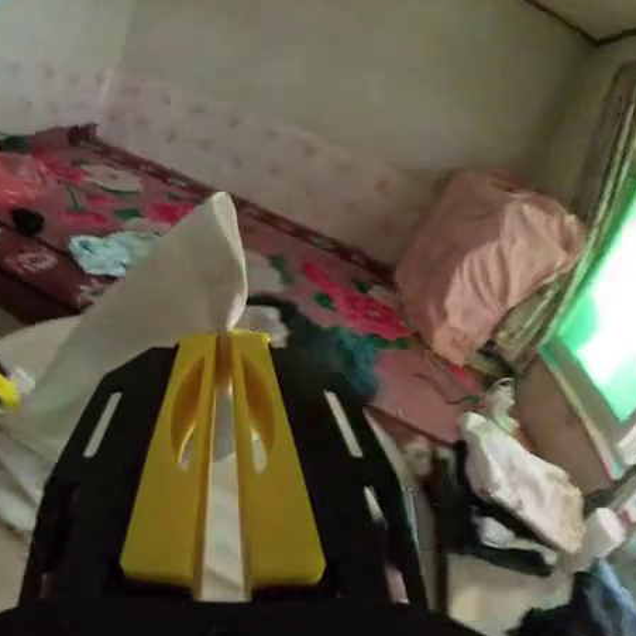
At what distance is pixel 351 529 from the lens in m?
0.066

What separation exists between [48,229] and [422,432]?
1417 millimetres

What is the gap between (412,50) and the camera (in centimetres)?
224.5

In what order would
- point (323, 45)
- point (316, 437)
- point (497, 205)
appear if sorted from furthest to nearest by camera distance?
point (323, 45)
point (497, 205)
point (316, 437)

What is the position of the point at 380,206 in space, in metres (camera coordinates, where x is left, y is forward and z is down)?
(-0.428, 2.617, -0.733)

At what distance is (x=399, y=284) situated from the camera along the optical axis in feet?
7.653

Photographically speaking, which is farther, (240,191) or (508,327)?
(240,191)

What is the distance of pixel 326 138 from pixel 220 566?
253.3 centimetres

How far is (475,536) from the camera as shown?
0.686 metres

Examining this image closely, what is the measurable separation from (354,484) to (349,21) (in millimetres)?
2899

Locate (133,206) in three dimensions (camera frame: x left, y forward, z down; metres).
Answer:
(0.856, 1.706, -0.547)

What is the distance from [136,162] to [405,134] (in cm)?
181.7

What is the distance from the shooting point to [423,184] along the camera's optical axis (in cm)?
253.7

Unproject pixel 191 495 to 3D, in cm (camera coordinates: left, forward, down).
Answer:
(2.2, 6.6, 3.3)

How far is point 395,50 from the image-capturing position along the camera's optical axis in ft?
7.412

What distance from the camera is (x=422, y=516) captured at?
2.558 feet

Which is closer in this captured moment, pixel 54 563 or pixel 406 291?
pixel 54 563

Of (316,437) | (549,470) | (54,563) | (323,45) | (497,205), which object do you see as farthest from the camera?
(323,45)

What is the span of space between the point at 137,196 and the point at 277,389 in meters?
2.071

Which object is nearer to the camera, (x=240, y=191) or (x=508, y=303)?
(x=508, y=303)

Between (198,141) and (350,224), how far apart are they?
1207 millimetres

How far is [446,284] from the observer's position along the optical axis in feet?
6.055

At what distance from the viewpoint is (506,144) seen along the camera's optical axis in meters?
2.374
